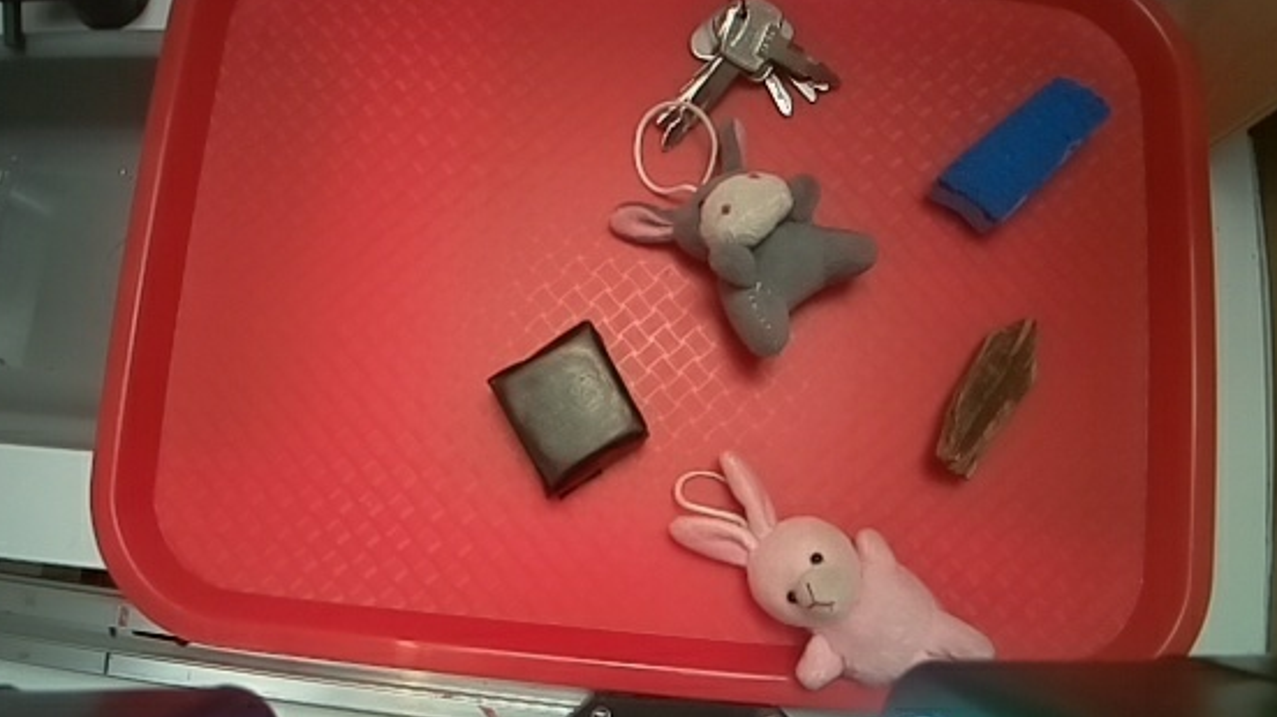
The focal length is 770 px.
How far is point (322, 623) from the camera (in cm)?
27.5
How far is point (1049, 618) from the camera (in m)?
0.275
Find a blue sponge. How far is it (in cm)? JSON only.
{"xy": [1021, 153], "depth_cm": 27.7}
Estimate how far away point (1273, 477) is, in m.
0.281
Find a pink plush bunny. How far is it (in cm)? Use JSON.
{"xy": [833, 581], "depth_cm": 25.1}
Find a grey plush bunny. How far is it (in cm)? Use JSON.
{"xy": [769, 241], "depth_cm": 26.1}
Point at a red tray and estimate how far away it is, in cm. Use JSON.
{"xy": [320, 241], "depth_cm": 30.0}
